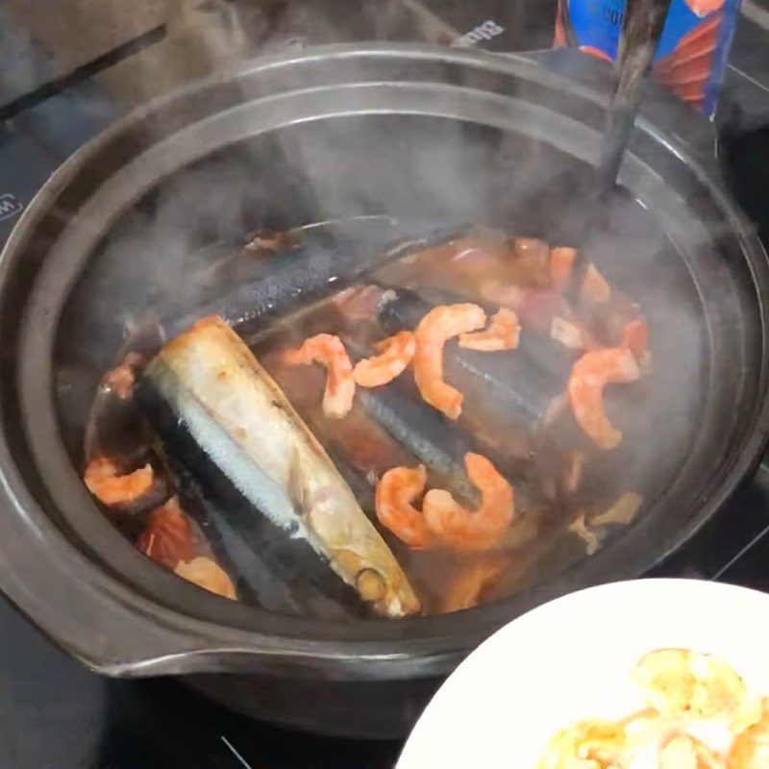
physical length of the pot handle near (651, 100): 8 cm.
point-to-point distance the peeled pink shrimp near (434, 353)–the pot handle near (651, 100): 11 cm.
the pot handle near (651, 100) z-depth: 48 cm.
